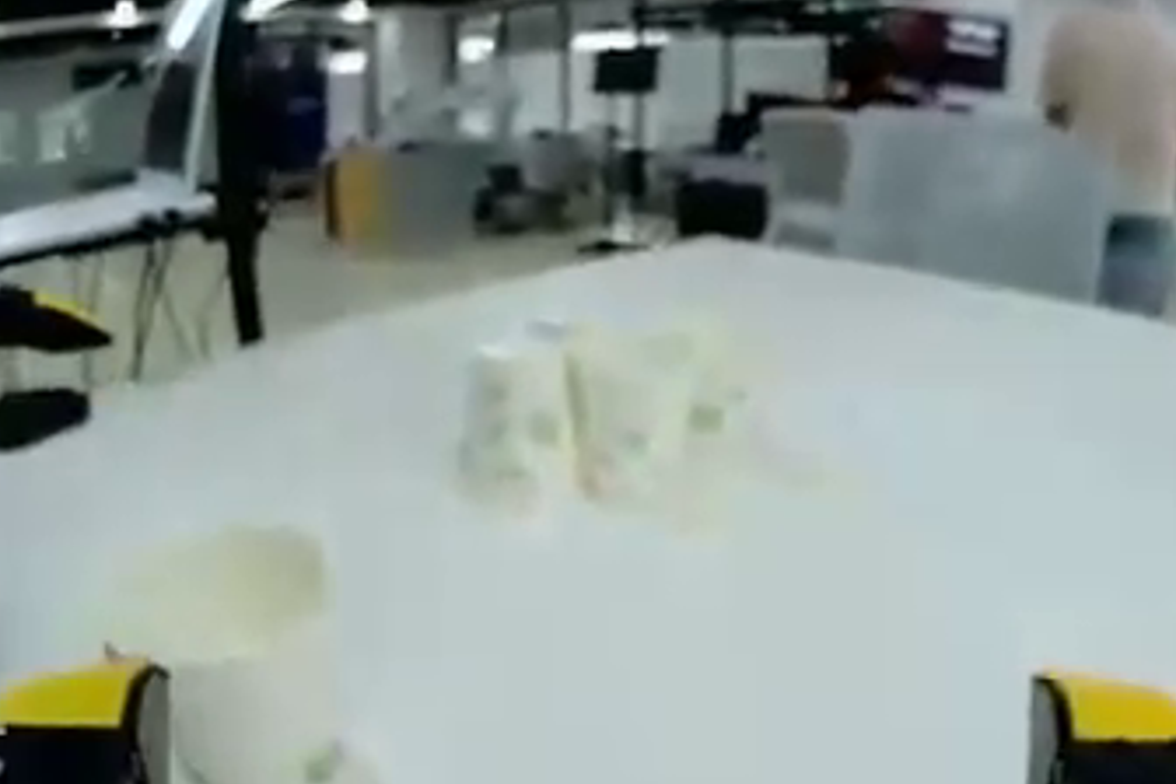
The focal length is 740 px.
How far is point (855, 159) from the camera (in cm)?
114.5
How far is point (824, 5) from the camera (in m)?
5.178
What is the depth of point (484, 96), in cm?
574.2
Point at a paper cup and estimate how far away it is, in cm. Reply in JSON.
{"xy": [519, 432], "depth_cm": 39.8}
